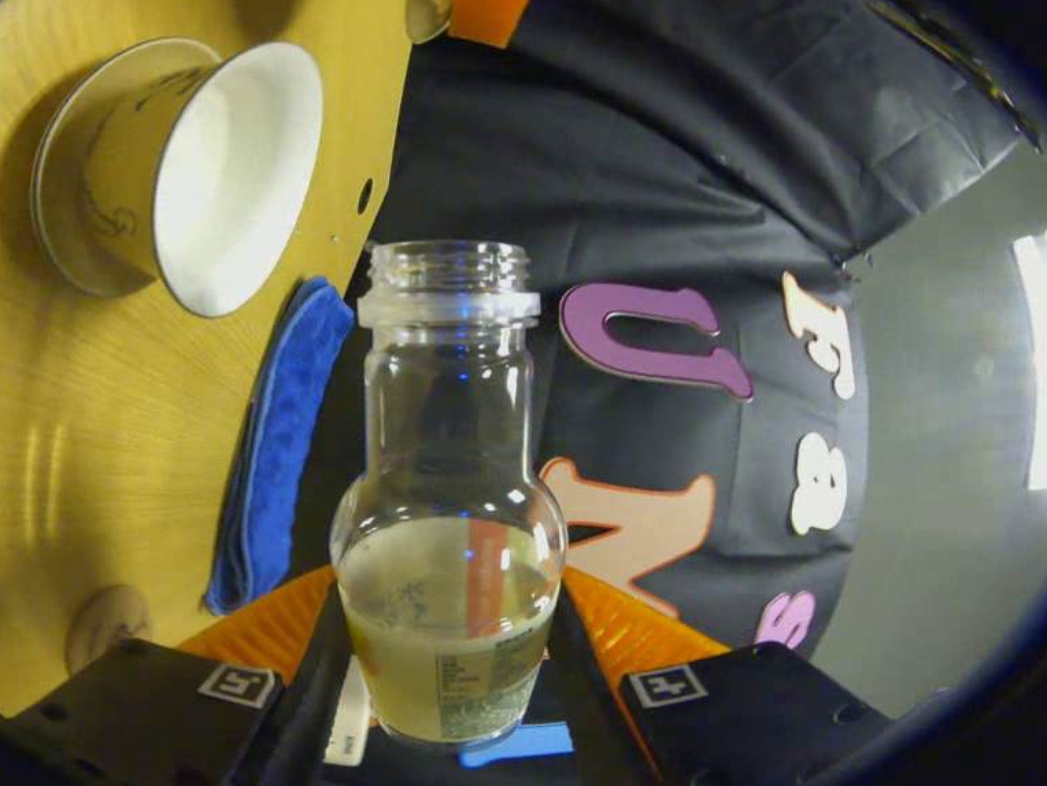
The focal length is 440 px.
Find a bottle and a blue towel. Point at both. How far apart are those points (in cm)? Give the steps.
Bottle: at (447, 537), depth ≈ 9.4 cm
Blue towel: at (313, 303), depth ≈ 40.9 cm
Offset in the image plane ≈ 18.5 cm
Depth offset = 40.9 - 9.4 = 31.5 cm
Straight-line distance = √(offset in the image plane² + depth offset²) = √(18.5² + 31.5²) = 36.5 cm
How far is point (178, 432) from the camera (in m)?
0.249
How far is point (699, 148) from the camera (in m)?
0.807
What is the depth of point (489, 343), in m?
0.093
